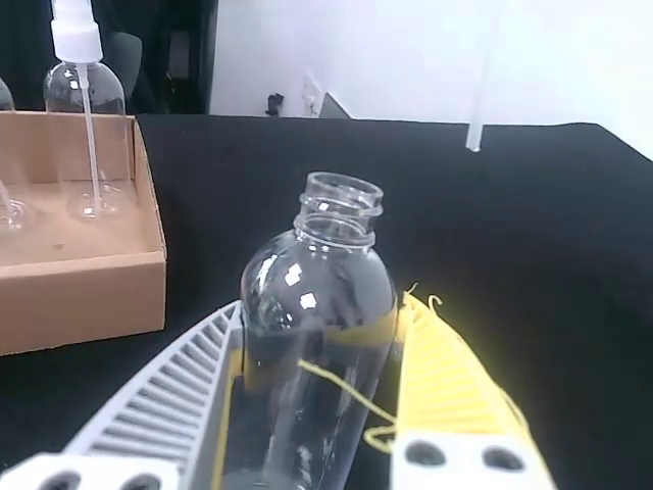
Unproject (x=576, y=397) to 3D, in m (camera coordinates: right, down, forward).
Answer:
(0.160, 0.096, 0.283)

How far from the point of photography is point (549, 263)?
391 mm

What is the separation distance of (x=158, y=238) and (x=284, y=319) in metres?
0.16

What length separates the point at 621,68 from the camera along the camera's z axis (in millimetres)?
684

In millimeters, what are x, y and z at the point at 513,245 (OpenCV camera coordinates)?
(172, 6, 402)

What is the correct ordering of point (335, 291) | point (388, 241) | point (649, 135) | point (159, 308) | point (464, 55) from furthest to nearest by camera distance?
point (464, 55) > point (649, 135) > point (388, 241) > point (159, 308) > point (335, 291)

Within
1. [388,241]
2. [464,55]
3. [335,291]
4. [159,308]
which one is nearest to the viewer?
[335,291]

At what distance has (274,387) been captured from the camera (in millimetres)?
121

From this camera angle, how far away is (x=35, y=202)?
0.31 meters

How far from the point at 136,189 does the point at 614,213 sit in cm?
46.5

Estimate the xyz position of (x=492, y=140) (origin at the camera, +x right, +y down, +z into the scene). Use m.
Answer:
(0.221, -0.122, 0.578)

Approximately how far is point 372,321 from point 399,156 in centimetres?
40.2

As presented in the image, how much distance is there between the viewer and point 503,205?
0.45 metres

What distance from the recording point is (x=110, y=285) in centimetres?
21.7

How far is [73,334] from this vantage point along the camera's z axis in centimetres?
23.2

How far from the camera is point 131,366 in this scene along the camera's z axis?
0.24 m

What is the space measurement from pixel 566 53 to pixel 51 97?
0.78 metres

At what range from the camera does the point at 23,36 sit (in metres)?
0.52

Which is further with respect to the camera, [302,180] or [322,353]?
[302,180]

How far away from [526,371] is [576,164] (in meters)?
0.37

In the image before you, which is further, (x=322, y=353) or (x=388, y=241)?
(x=388, y=241)

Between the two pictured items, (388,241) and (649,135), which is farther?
(649,135)

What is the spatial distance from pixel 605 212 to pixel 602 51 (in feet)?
1.19
